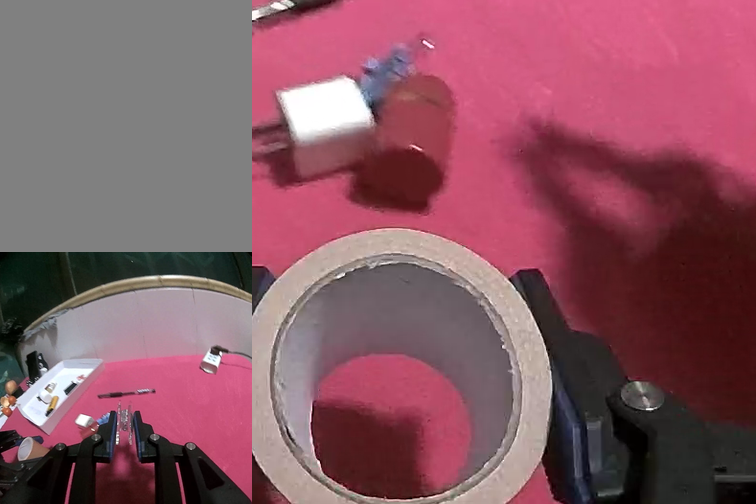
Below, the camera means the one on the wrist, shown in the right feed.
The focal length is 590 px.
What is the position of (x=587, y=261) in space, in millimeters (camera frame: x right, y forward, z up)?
(31, 214, -4)

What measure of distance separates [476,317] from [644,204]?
0.503 ft

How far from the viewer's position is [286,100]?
0.19 meters

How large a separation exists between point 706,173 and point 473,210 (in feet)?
0.37

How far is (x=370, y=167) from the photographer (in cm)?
19.7

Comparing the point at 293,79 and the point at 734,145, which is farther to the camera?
the point at 734,145

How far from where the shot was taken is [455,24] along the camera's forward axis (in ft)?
0.94

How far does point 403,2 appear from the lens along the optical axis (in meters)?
0.29

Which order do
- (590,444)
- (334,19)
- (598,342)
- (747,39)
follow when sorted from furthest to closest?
1. (747,39)
2. (334,19)
3. (598,342)
4. (590,444)

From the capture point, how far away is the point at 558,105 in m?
0.26

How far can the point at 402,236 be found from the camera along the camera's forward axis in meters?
0.10

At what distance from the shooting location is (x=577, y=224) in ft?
0.73

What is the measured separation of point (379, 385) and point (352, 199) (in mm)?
72

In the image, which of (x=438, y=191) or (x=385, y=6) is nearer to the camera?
(x=438, y=191)

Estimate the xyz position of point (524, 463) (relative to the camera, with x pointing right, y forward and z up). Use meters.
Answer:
(0.004, 0.085, -0.032)

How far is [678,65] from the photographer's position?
306 mm

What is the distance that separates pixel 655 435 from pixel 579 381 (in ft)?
0.05

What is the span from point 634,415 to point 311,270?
5.5 centimetres

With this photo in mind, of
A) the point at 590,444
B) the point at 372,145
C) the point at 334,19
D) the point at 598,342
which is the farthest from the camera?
the point at 334,19

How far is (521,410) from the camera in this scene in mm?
88

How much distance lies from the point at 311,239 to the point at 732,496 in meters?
0.16

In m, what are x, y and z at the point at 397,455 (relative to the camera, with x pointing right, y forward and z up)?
(-0.028, 0.159, -0.058)

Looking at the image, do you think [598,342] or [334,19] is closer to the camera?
[598,342]
